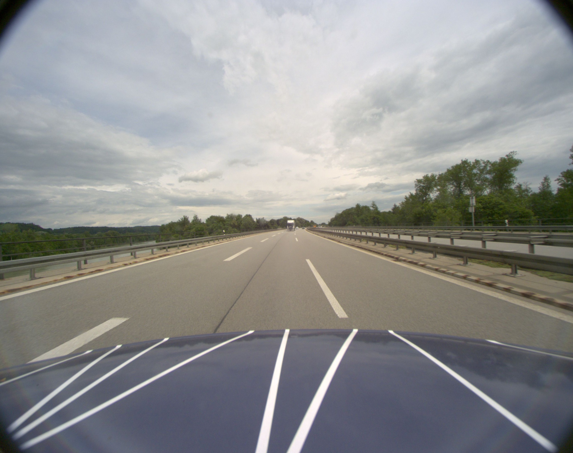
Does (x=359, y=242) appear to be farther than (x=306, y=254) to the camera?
Yes

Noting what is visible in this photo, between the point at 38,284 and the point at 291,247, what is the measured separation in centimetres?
1215

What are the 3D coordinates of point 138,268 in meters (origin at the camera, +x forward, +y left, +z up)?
(8.41, 6.22, -1.66)

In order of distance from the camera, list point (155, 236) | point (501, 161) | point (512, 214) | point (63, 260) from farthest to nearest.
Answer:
point (501, 161), point (512, 214), point (155, 236), point (63, 260)

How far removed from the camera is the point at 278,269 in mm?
7823

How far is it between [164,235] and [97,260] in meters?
6.25

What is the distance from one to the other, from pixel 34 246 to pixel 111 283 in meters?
3.45

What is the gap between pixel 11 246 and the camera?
20.7 ft

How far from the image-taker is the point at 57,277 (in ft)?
22.7

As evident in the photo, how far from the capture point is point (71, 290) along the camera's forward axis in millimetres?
5555

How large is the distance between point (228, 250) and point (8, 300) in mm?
9659

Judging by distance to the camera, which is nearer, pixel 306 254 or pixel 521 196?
pixel 306 254

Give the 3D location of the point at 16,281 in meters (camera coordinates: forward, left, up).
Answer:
(6.47, 8.71, -1.68)

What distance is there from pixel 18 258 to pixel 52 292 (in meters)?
2.35

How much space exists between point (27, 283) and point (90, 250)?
9.14 ft

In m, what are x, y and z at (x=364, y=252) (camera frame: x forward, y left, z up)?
(11.48, -4.38, -1.35)

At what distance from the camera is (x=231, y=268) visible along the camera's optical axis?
26.9 feet

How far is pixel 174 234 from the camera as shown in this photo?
15.3 meters

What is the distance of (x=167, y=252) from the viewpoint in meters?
12.7

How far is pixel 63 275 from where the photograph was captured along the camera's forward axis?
7169 millimetres

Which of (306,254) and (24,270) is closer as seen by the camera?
(24,270)

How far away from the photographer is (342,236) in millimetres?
21037

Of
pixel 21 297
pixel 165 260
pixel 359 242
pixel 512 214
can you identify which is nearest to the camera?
pixel 21 297
